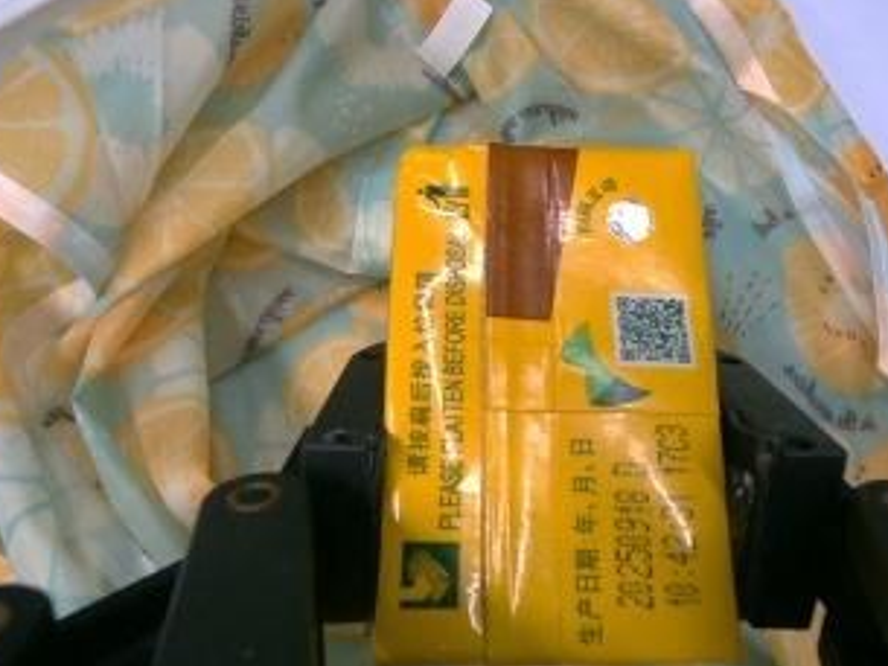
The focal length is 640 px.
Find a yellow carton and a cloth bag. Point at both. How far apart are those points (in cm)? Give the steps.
Yellow carton: pixel (554, 533), depth ~ 7.7 cm
Cloth bag: pixel (123, 315), depth ~ 13.7 cm
Gap in the image plane ~ 9.1 cm
Depth gap = 13.7 - 7.7 = 6.0 cm
Distance = sqrt(gap in the image plane**2 + depth gap**2) = sqrt(9.1**2 + 6.0**2) = 10.9 cm
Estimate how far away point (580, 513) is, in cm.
7.7
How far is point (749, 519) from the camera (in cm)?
7.5
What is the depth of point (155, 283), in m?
0.142
